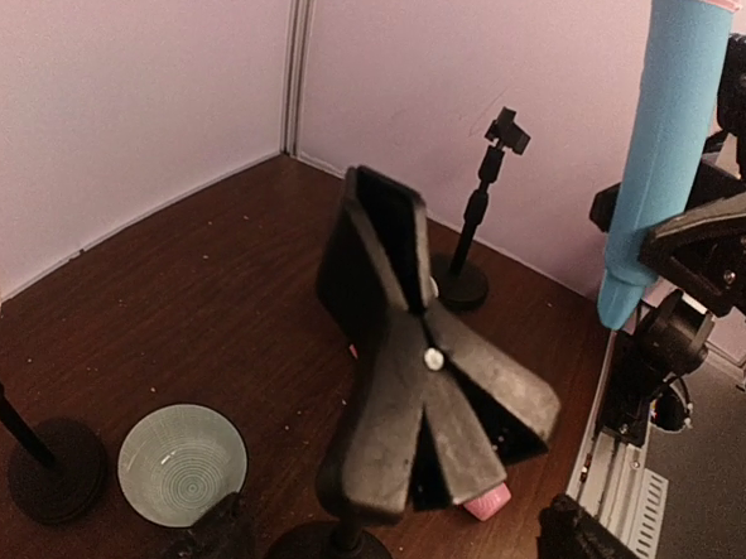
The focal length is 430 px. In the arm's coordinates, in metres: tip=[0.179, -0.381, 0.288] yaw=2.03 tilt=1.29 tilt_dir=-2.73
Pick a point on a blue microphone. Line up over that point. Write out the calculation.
Blue microphone: pixel (692, 15)
Where the gripper would land: (397, 520)
Offset right in the image: about 0.088 m
Offset up in the image: about 0.112 m
Image right, in the arm's axes = (cos(yaw), sin(yaw)) = (cos(2.03), sin(2.03)) = (-0.443, 0.896)
Image up, in the arm's axes = (-sin(yaw), cos(yaw)) = (-0.896, -0.443)
Move = offset right * image right + offset up * image up = 0.088 * (-0.443, 0.896) + 0.112 * (-0.896, -0.443) = (-0.139, 0.029) m
Goal = tip + move = (0.179, -0.381) + (-0.139, 0.029) = (0.040, -0.352) m
Distance to move = sqrt((-0.139)^2 + 0.029^2) = 0.142 m
Already lined up (within 0.02 m)? 0.142 >= 0.02, so no
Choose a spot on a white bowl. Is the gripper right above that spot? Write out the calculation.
White bowl: pixel (184, 457)
Where the gripper would land: (397, 520)
Offset right in the image: about -0.150 m
Offset up in the image: about 0.122 m
Image right, in the arm's axes = (cos(yaw), sin(yaw)) = (cos(2.03), sin(2.03)) = (-0.443, 0.896)
Image up, in the arm's axes = (-sin(yaw), cos(yaw)) = (-0.896, -0.443)
Move = offset right * image right + offset up * image up = -0.150 * (-0.443, 0.896) + 0.122 * (-0.896, -0.443) = (-0.043, -0.188) m
Goal = tip + move = (0.179, -0.381) + (-0.043, -0.188) = (0.136, -0.569) m
Distance to move = sqrt((-0.043)^2 + (-0.188)^2) = 0.193 m
Lined up (within 0.02 m)? 0.193 >= 0.02, so no
